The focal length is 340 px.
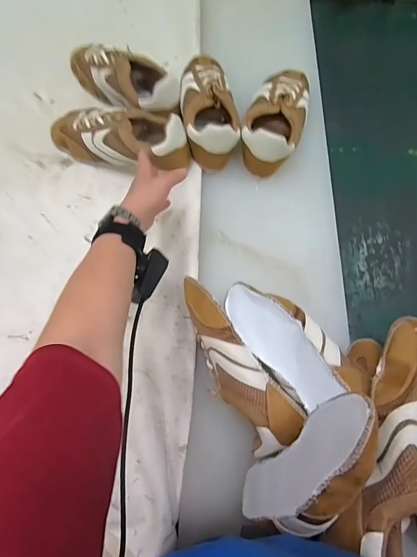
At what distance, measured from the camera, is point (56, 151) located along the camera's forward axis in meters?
0.60

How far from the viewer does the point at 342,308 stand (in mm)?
518

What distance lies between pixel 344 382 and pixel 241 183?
0.35 m

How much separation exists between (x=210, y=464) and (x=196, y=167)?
46.0cm

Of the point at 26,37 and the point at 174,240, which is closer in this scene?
the point at 174,240

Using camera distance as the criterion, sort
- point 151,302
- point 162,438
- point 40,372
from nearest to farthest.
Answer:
1. point 40,372
2. point 162,438
3. point 151,302

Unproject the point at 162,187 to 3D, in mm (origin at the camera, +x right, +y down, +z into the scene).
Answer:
(-60, -118, 441)

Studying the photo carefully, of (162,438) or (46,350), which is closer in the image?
(46,350)

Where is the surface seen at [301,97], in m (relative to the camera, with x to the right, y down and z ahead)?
(0.160, -0.311, 0.583)

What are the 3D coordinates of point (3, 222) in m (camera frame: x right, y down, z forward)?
(-0.334, -0.092, 0.554)

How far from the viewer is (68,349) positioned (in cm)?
25.5

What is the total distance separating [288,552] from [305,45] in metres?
0.82

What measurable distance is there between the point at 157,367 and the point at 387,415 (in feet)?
0.94

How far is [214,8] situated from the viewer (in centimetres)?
72.7

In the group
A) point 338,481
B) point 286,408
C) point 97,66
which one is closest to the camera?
point 338,481

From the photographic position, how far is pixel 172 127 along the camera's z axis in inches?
20.61

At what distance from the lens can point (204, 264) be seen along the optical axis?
1.785 feet

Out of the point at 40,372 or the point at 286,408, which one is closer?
the point at 40,372

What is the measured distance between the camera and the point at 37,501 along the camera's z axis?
16.3cm

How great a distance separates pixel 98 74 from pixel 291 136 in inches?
13.70

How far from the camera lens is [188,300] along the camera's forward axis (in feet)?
1.46

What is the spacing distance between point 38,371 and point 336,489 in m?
0.25

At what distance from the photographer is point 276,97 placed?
22.14 inches
